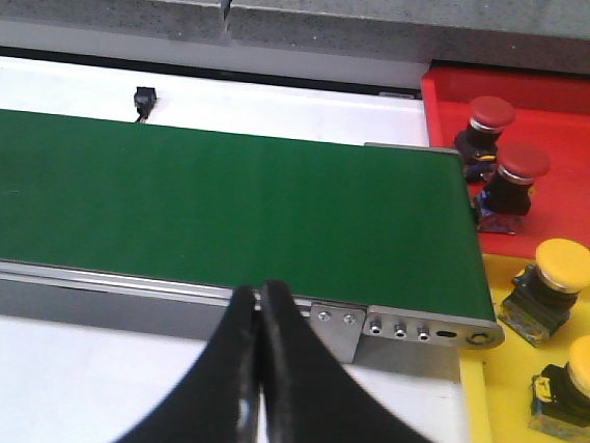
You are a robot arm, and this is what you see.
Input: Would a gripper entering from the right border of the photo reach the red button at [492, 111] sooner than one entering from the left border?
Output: yes
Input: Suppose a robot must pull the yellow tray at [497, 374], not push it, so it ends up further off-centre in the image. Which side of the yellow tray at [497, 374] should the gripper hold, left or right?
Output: right
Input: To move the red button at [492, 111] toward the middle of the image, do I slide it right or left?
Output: left
